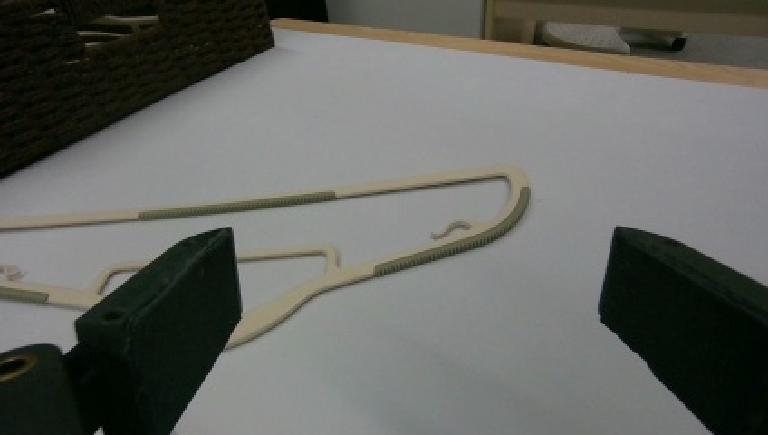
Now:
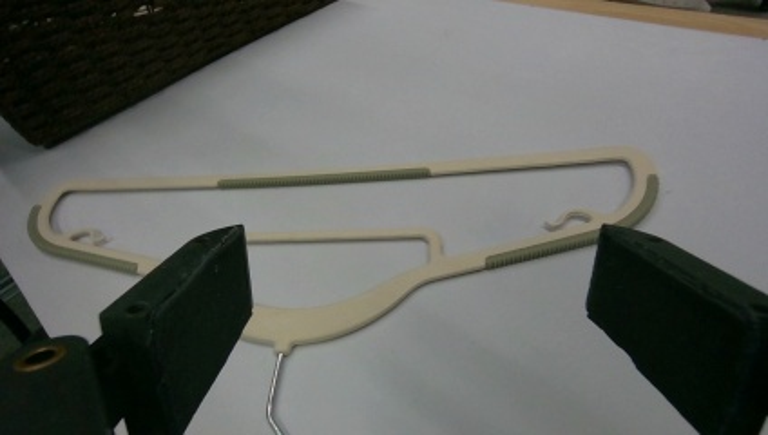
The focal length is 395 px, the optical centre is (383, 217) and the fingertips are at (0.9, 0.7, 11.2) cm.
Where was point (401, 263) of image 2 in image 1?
[300, 276]
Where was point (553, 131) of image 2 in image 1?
[447, 154]
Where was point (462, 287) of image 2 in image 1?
[355, 293]
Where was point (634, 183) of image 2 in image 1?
[511, 195]
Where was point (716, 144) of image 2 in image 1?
[583, 159]
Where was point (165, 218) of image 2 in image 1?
[83, 250]
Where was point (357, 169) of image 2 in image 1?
[271, 196]
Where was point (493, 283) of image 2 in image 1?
[384, 288]
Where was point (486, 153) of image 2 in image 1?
[387, 175]
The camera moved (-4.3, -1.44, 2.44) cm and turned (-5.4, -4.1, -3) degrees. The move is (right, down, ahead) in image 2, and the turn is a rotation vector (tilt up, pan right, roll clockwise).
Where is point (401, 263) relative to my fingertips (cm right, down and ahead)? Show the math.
Match in image 1: (300, 276)
Lens distortion: small
Without the rotation = (300, 276) rotated by (5.4, 4.1, 3) degrees = (328, 234)
Parallax in x = 328 - 401 = -73 px
Pixels from centre = 328 - 383 = -55 px
Depth = (focal length * move right - pixels from centre * move ahead) / parallax = (395 * (-4.3) - (-55) * 2.44) / (-73) = (-1698.5 - (-134.2)) / (-73) = -1564.3 / (-73) = 21.4 cm
Right of the camera = (x - centre x) * depth / focal length = (401 - 383) * 21.4 / 395 = 1.0 cm
Down from the camera = (y - centre y) * depth / focal length = (263 - 217) * 21.4 / 395 = 2.5 cm
Offset = (right, down, depth) - fingertips = (1.0, 2.5, 21.4) - (0.9, 0.7, 11.2) = (0.1, 1.8, 10.2) cm
Between the fingers? no
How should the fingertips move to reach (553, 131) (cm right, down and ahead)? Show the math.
Match in image 1: (447, 154)
Lens distortion: small
Without the rotation = (447, 154) rotated by (5.4, 4.1, 3) degrees = (482, 118)
Parallax in x = 482 - 553 = -71 px
Pixels from centre = 482 - 383 = 99 px
Depth = (focal length * move right - pixels from centre * move ahead) / parallax = (395 * (-4.3) - 99 * 2.44) / (-71) = (-1698.5 - 241.56) / (-71) = -1940.06 / (-71) = 27.3 cm
Right of the camera = (x - centre x) * depth / focal length = (553 - 383) * 27.3 / 395 = 11.7 cm
Down from the camera = (y - centre y) * depth / focal length = (131 - 217) * 27.3 / 395 = -5.9 cm
Offset = (right, down, depth) - fingertips = (11.7, -5.9, 27.3) - (0.9, 0.7, 11.2) = (10.8, -6.6, 16.1) cm
Between the fingers? no
